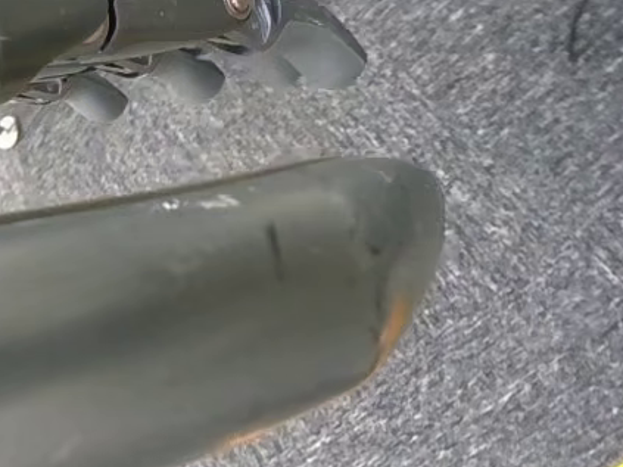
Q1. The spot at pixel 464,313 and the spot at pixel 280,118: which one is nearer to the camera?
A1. The spot at pixel 464,313.

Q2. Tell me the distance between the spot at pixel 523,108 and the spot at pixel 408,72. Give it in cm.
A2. 12.8 centimetres.

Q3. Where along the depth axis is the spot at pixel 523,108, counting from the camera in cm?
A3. 70.7 centimetres.

